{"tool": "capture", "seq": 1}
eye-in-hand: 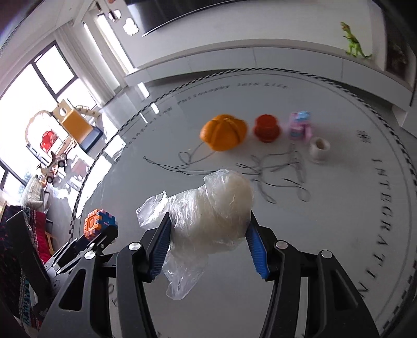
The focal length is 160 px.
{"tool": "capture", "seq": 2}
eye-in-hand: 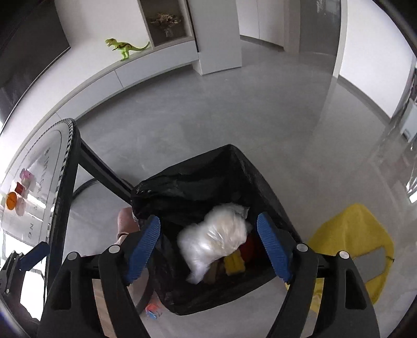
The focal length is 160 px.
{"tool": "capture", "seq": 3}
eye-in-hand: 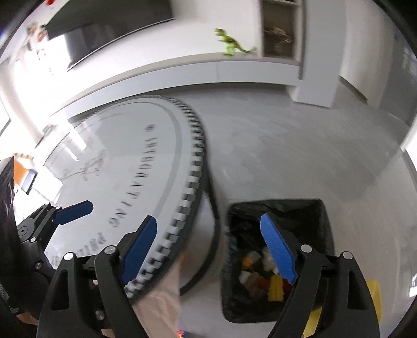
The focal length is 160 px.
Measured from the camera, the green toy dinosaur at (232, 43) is 0.878 m away.
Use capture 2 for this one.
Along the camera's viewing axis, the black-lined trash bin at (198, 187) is 0.443 m out.
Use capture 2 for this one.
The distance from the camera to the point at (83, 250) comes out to 0.528 m.
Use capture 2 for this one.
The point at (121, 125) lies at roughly 0.961 m from the camera.
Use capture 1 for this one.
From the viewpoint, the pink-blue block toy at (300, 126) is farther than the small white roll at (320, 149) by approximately 0.033 m.
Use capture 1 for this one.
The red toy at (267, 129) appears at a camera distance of 0.213 m.
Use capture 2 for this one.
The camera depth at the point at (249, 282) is 0.244 m.
